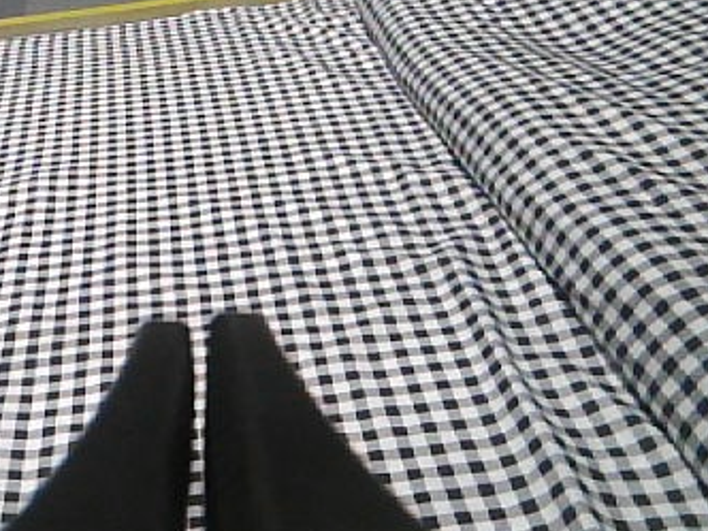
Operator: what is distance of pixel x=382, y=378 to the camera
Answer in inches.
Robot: About 31.8in
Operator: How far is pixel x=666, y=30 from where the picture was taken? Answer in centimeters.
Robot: About 113.7cm
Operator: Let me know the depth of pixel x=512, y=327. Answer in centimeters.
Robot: About 85.3cm
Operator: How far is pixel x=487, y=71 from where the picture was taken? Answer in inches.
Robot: About 43.4in
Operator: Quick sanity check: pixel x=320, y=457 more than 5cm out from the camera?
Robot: Yes
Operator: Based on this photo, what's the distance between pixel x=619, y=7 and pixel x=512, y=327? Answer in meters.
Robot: About 0.514m
